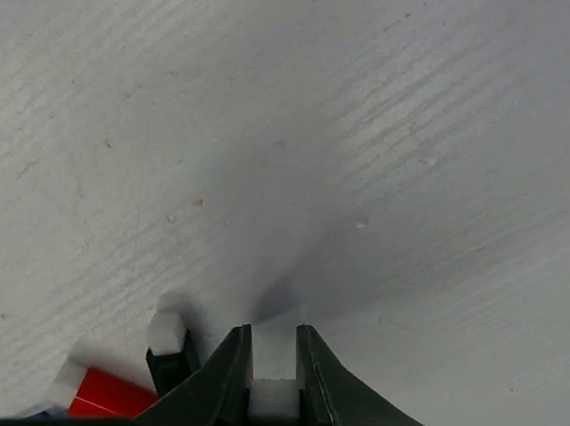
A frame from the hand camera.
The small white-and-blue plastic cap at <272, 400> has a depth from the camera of 114 millimetres.
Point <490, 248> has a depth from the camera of 146 millimetres.
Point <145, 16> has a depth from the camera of 122 millimetres.
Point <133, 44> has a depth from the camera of 125 millimetres.
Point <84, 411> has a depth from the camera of 151 millimetres.
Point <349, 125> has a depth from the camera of 133 millimetres.
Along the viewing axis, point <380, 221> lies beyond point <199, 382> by 44 millimetres.
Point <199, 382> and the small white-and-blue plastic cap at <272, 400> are 23 millimetres apart.
